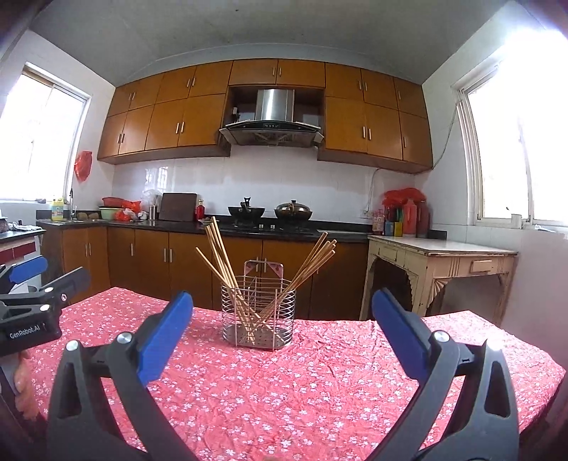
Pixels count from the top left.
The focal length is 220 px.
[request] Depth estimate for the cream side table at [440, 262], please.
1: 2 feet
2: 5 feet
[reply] 1
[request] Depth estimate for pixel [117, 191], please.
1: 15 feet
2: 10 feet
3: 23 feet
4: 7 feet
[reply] 4
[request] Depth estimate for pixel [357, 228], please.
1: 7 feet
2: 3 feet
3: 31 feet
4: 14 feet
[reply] 1
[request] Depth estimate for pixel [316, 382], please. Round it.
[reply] 1 foot
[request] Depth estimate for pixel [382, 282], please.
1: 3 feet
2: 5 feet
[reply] 2
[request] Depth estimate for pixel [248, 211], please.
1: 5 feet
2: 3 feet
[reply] 1
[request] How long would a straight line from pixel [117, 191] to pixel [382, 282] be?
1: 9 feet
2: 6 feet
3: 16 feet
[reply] 1
